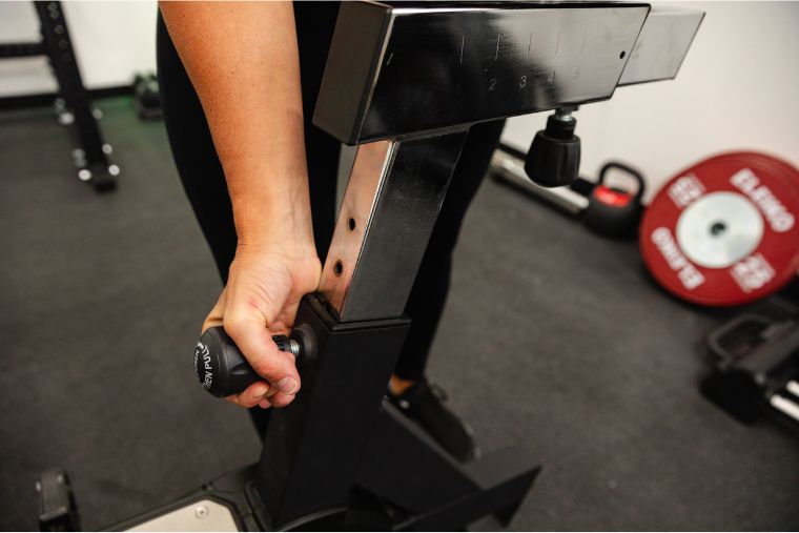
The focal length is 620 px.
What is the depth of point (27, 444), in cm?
107.1
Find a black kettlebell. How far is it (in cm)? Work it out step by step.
Location: (615, 205)
Endpoints: (608, 236), (625, 165)
Apparent size = sqrt((625 - 608)**2 + (236 - 165)**2) = 73 px
Actual size ~ 22.2 cm
Depth = focal length * actual size / apparent size = 620 * 22.2 / 73 = 188.5 cm
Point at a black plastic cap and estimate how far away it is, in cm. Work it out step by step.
Location: (553, 160)
Endpoints: (525, 170), (579, 149)
Apparent size = sqrt((579 - 525)**2 + (170 - 149)**2) = 58 px
Actual size ~ 5.0 cm
Depth = focal length * actual size / apparent size = 620 * 5.0 / 58 = 53.4 cm
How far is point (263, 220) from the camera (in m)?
0.510
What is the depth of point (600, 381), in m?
1.363
